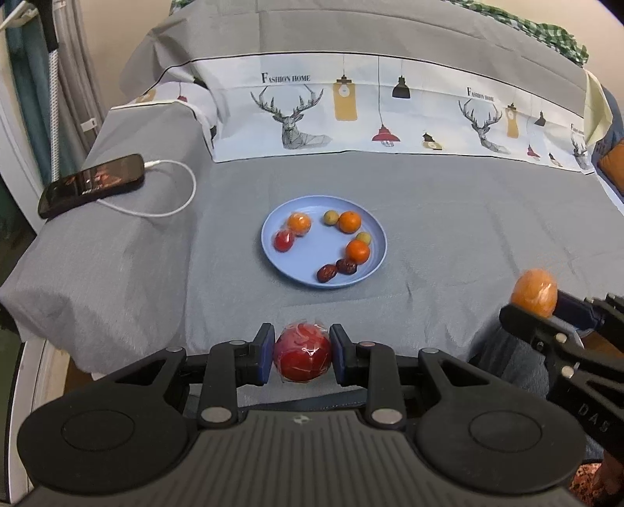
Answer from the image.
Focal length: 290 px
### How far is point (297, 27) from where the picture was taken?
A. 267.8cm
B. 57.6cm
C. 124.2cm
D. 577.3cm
B. 57.6cm

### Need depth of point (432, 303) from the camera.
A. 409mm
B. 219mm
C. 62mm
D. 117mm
A. 409mm

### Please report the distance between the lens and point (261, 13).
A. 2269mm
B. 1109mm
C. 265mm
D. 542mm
D. 542mm

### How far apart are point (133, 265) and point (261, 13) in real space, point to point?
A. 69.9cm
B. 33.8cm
A. 69.9cm

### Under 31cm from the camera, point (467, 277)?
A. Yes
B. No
B. No

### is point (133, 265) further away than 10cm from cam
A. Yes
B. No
A. Yes

